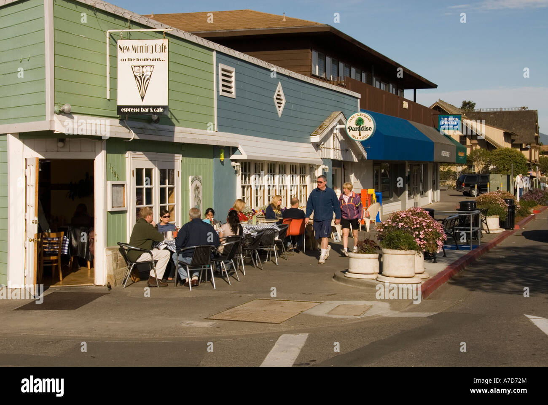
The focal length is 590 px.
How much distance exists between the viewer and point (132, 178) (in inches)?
450

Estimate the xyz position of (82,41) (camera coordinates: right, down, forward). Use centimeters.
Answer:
(-339, -285, 1044)

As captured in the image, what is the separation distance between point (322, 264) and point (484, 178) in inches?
1495

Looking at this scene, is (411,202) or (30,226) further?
(411,202)

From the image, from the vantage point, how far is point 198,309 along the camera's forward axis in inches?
359

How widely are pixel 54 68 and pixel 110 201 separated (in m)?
2.55

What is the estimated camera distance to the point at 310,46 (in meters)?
22.5

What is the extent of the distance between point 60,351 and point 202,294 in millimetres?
3415

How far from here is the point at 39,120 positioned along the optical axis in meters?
9.94

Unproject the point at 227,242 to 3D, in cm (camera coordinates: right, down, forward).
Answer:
(-91, 78, 1148)

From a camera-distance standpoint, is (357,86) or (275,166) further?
(357,86)

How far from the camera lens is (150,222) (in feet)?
35.9

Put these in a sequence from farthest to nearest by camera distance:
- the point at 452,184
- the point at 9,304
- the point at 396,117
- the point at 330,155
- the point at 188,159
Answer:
the point at 452,184 → the point at 396,117 → the point at 330,155 → the point at 188,159 → the point at 9,304

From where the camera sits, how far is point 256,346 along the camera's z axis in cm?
707

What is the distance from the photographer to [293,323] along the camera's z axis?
816 cm

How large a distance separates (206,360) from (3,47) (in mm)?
7264

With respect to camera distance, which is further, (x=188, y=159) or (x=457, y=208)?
(x=457, y=208)

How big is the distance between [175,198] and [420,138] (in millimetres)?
18585

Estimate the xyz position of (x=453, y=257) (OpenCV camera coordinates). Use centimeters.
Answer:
(420, 129, 1380)

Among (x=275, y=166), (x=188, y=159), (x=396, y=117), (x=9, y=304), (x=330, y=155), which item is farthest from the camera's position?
(x=396, y=117)

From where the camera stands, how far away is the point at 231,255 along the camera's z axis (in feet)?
36.8

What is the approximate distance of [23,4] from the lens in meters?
10.1
